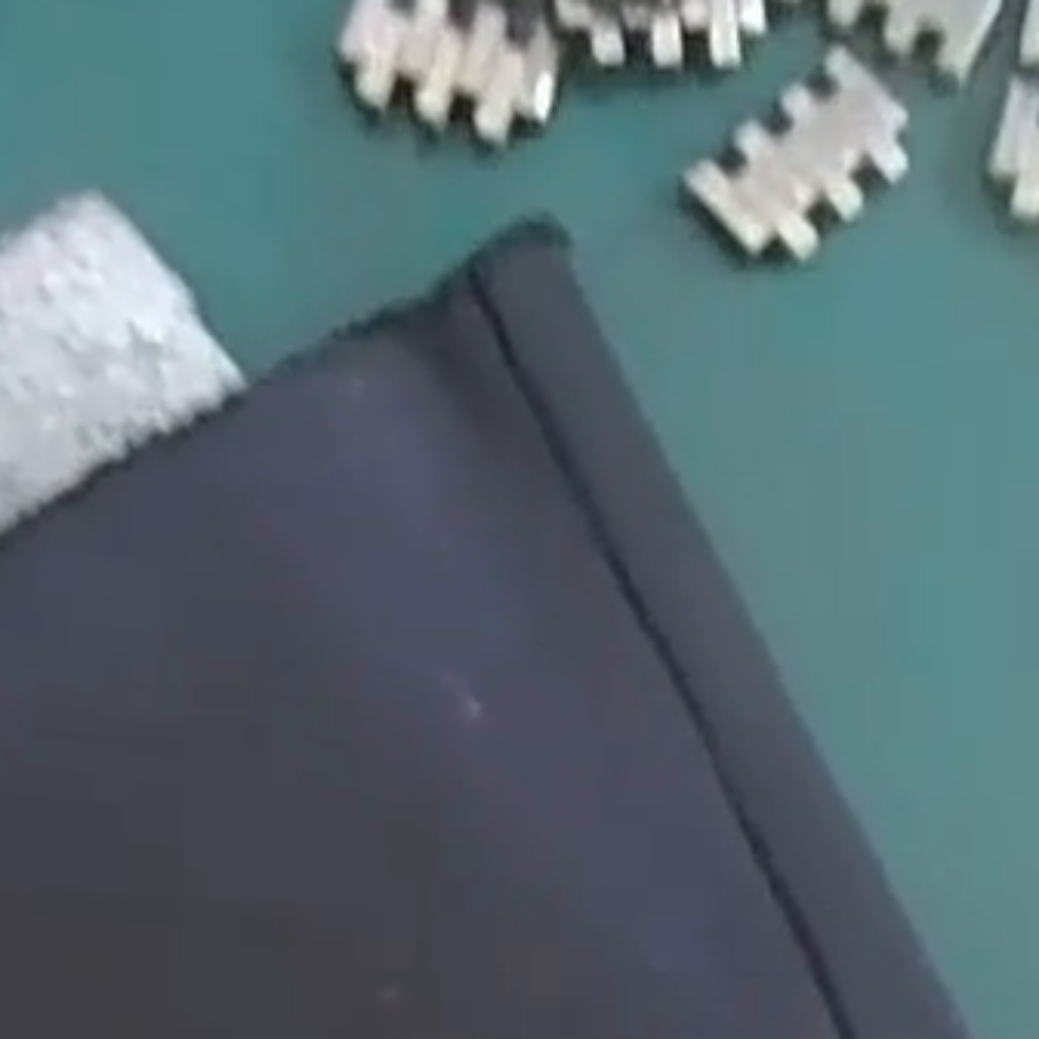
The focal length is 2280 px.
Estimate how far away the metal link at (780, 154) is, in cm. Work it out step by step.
Endpoints: (719, 241), (894, 91)
Physical size ≈ 2.1 cm
Size in pixels = sqrt((894 - 719)^2 + (241 - 91)^2) = 230 px
Distance from the camera = focal length * physical size / size in pixels = 2280 * 2.1 / 230 = 20.8 cm
